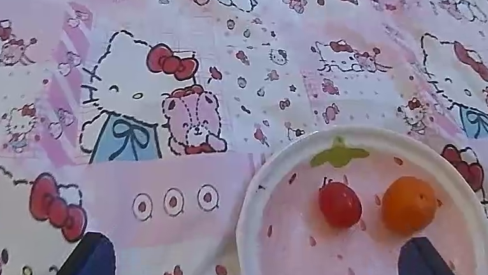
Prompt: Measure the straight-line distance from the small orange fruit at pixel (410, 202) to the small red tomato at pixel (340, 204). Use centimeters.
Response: 5.1 cm

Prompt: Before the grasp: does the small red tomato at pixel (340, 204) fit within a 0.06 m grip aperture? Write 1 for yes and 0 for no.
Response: 1

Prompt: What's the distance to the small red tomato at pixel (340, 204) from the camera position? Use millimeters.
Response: 270 mm

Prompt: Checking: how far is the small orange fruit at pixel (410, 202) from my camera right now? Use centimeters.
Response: 26.4 cm

